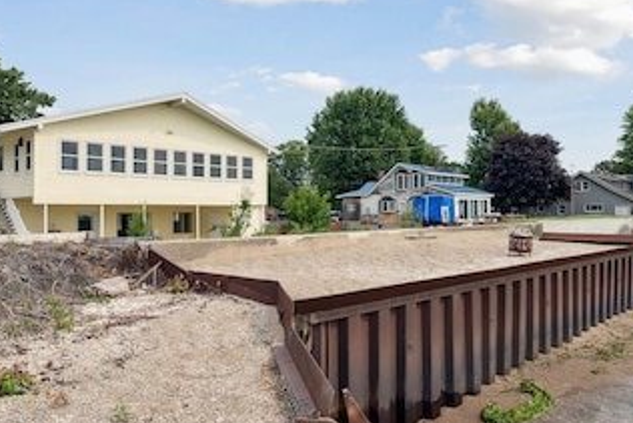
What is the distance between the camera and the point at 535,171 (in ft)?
187

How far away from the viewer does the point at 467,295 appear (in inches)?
401

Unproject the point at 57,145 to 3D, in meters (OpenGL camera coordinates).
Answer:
(-9.56, 2.45, -22.76)

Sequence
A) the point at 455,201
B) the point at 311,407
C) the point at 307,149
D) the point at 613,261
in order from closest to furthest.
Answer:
the point at 311,407 < the point at 613,261 < the point at 455,201 < the point at 307,149

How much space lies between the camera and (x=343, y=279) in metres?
13.6

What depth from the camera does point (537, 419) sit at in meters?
9.09

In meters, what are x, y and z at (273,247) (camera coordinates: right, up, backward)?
(-1.38, -1.23, -19.94)

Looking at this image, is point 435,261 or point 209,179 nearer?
point 435,261

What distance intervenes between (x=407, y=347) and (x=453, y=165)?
6921 centimetres

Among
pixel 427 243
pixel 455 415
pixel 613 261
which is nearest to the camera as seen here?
pixel 455 415

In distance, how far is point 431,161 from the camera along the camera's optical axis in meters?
68.5

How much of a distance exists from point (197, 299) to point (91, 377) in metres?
3.87

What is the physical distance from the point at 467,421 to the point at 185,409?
5.00 m

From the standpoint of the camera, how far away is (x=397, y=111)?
68888 mm

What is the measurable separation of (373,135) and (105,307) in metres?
58.4

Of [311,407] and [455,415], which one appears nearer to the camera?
[311,407]

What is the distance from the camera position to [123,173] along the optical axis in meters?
24.4

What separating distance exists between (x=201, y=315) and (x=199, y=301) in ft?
3.65

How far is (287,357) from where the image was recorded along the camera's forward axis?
717 cm

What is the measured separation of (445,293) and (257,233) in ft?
57.7

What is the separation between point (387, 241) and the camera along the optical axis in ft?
80.0

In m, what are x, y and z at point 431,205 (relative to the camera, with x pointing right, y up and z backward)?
(9.35, 0.45, -45.95)

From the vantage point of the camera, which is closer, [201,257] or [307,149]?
[201,257]
